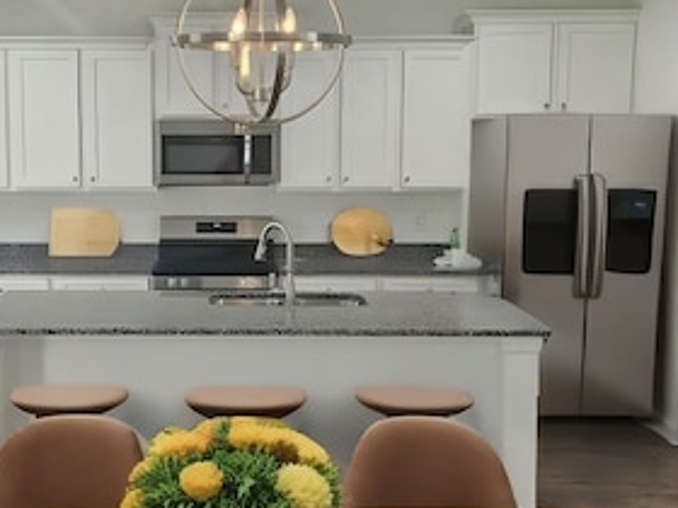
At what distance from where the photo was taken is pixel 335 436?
9.77ft

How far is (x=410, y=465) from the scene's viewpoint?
2049 millimetres

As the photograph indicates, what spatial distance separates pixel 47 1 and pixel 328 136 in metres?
1.93

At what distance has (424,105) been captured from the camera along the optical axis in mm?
4581

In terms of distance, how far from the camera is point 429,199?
194 inches

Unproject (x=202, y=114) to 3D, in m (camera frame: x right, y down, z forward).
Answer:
(-0.81, -0.82, 4.33)

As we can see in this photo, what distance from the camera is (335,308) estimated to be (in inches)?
116

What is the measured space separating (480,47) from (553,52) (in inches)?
16.5

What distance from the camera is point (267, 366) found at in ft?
9.46

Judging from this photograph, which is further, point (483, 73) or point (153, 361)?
point (483, 73)

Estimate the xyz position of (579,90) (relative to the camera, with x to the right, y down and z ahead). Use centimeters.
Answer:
(138, -97, 465)

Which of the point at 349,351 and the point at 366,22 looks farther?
the point at 366,22

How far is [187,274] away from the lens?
4227 millimetres

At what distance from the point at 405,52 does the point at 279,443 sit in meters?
3.56

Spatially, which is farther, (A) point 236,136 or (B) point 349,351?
(A) point 236,136

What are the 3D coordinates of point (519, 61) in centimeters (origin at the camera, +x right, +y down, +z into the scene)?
(103, -114, 456)

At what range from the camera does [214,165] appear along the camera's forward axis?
4385 mm

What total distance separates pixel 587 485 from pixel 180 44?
2.92 meters

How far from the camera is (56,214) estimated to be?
452 centimetres

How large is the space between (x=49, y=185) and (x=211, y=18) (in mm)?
1383

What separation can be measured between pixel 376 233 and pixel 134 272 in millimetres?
1532
